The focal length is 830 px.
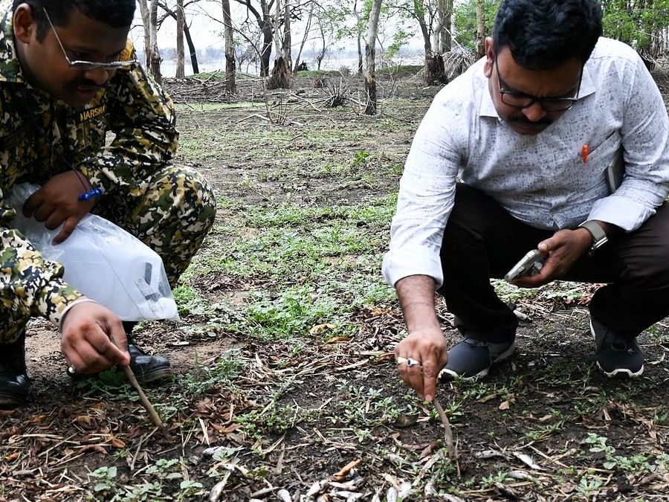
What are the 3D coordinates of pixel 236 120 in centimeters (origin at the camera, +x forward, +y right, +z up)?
(1324, -158, 209)

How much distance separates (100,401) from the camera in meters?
2.64

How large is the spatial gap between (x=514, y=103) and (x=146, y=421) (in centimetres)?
143

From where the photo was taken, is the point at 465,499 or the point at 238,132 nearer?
the point at 465,499

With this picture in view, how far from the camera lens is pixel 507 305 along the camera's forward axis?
2.89 metres

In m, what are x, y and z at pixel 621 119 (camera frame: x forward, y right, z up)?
(2.50, 0.85, 0.39)

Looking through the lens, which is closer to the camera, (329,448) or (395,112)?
(329,448)

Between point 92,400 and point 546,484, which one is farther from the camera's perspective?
point 92,400

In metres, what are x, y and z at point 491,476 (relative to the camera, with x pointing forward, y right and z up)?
(2.20, 0.41, -0.59)

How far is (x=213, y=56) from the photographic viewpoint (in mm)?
67423

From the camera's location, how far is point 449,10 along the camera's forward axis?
2369 cm

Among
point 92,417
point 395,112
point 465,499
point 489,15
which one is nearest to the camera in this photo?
point 465,499

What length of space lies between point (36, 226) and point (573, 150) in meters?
1.67

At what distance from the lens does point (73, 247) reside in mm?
2520

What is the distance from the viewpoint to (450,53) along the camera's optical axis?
1940 cm

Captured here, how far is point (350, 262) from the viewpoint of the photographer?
4.35 meters

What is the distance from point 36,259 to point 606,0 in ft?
57.9

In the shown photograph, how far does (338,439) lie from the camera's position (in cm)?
241

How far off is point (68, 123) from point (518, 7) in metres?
1.43

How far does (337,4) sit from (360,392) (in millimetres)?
29448

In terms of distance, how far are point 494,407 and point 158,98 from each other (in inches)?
60.0

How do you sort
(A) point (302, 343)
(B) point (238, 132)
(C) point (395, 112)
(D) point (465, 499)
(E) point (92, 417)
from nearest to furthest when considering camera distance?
(D) point (465, 499) → (E) point (92, 417) → (A) point (302, 343) → (B) point (238, 132) → (C) point (395, 112)

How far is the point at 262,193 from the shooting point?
21.7 feet
